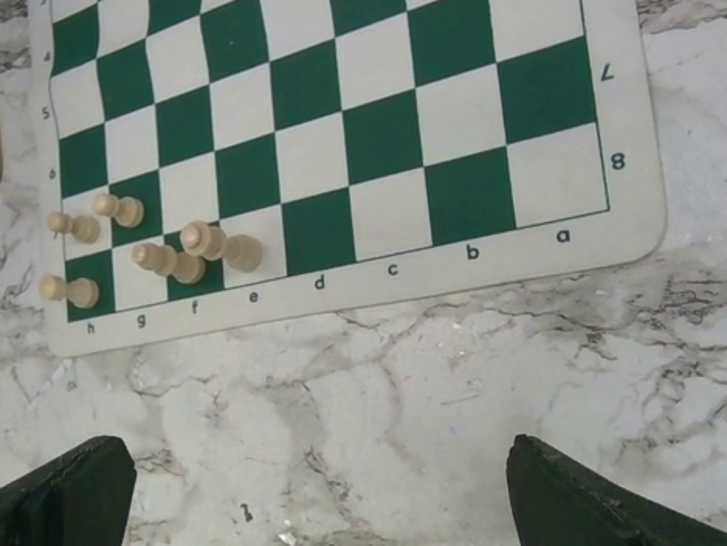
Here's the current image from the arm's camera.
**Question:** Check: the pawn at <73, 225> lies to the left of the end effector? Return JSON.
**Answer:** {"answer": true}

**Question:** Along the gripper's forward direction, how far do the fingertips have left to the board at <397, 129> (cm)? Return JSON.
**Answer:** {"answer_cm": 19.9}

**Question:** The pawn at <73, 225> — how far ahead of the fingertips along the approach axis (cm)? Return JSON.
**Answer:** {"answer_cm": 22.0}

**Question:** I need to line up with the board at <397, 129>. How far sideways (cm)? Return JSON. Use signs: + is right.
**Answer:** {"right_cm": 3.2}

